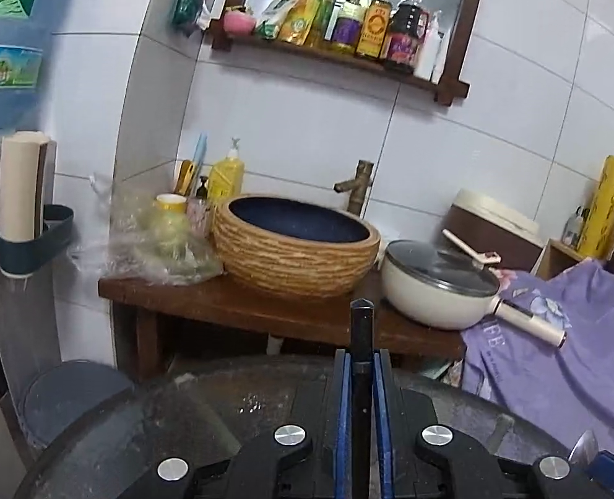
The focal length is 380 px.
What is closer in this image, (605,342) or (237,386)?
(237,386)

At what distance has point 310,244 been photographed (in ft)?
2.34

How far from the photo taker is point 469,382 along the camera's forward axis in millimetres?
746

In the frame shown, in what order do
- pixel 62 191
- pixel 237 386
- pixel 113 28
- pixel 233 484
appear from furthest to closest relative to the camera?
pixel 62 191
pixel 113 28
pixel 237 386
pixel 233 484

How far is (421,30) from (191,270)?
2.706 ft

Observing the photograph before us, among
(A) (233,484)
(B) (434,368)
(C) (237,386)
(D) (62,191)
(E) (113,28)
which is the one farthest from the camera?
(B) (434,368)

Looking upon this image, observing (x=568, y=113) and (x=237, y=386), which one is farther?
(x=568, y=113)

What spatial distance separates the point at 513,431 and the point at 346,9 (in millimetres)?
1030

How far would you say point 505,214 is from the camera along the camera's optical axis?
926 millimetres

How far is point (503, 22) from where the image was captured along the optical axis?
92.9 centimetres

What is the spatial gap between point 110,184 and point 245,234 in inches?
11.77

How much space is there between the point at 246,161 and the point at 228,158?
0.235ft

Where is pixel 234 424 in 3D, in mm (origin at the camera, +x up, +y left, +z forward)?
(-220, 98, 445)

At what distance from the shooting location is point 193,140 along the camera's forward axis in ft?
3.44

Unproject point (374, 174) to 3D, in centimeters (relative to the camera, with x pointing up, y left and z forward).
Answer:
(22.2, -19.6, 109.5)

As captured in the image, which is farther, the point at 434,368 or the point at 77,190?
the point at 434,368

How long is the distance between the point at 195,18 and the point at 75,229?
51.8 cm

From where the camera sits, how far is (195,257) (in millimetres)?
779

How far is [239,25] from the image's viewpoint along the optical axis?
860 mm

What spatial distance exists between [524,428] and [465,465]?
1.989 ft

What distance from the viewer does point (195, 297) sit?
0.73 m

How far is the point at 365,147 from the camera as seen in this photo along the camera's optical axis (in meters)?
1.07

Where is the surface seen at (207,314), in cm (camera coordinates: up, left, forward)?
(-12.4, 19.5, 71.7)
